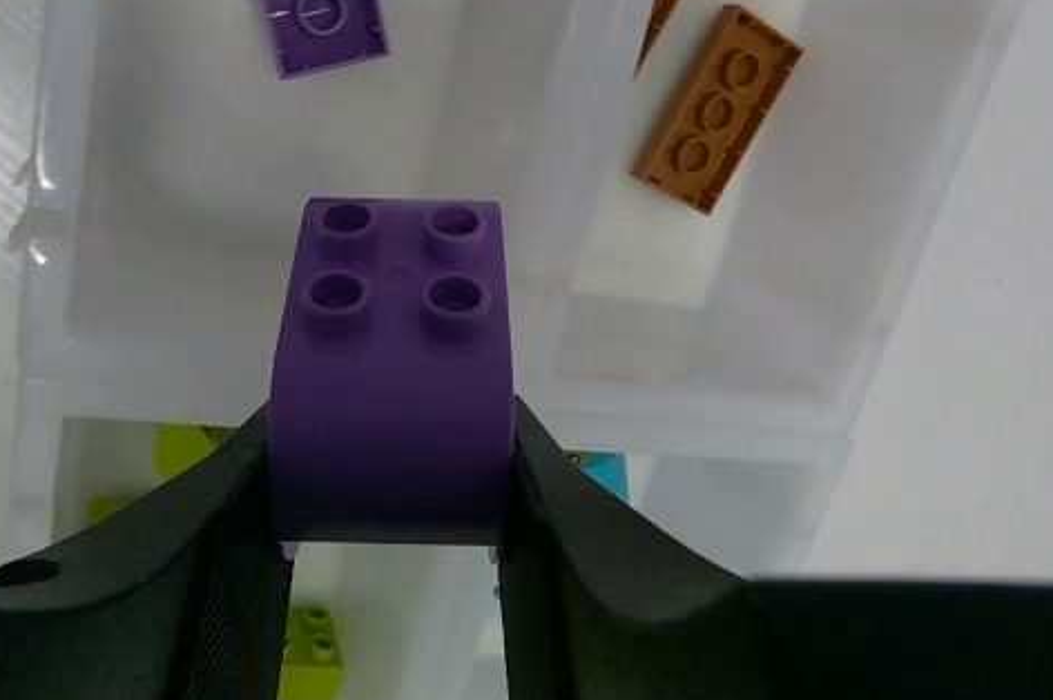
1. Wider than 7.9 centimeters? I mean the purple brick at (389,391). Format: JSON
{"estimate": false}
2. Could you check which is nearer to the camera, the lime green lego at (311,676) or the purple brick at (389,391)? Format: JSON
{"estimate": "purple brick"}
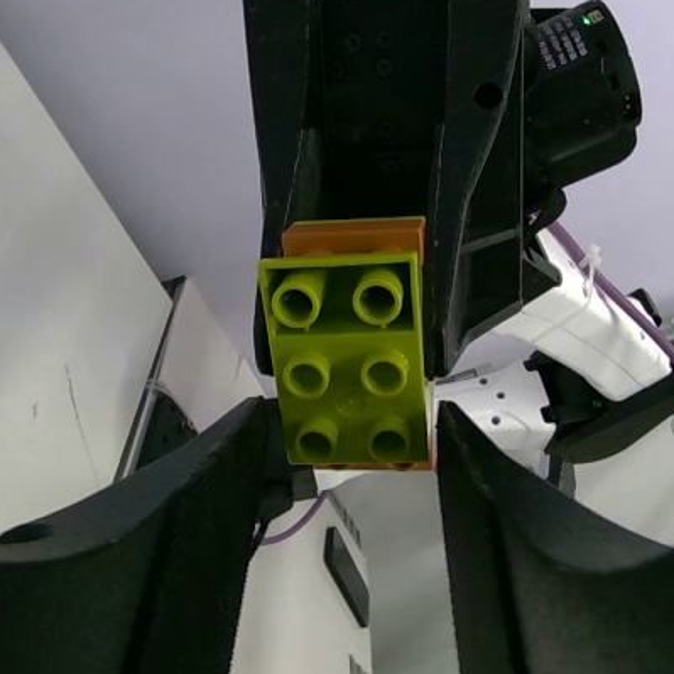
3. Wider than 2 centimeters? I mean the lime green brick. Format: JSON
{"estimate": true}
